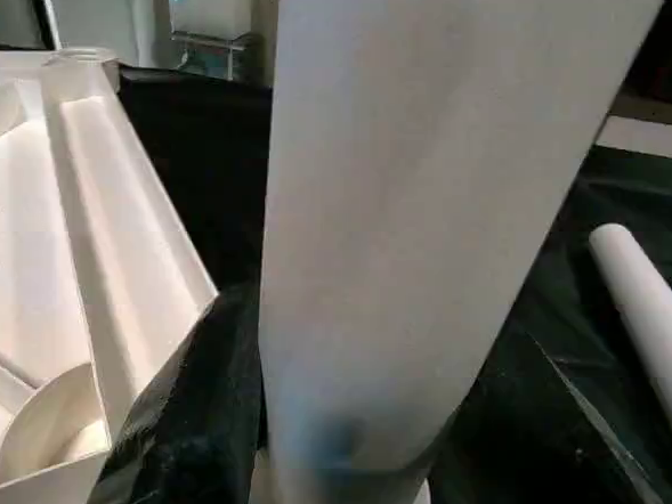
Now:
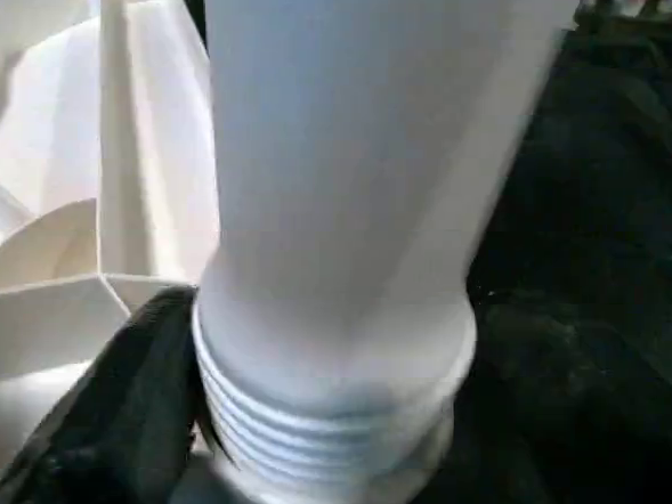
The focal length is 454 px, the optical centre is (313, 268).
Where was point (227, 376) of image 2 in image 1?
out of view
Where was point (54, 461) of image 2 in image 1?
on the gripper
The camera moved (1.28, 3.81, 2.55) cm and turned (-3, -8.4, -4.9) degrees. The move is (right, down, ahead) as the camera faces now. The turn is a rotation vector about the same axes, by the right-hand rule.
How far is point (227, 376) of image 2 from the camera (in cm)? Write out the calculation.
Match in image 1: out of view, so can't triangulate
Estimated depth ≈ 7.0 cm
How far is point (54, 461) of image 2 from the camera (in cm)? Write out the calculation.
Match in image 1: it moves with the camera, so can't triangulate
Estimated depth ≈ 5.6 cm
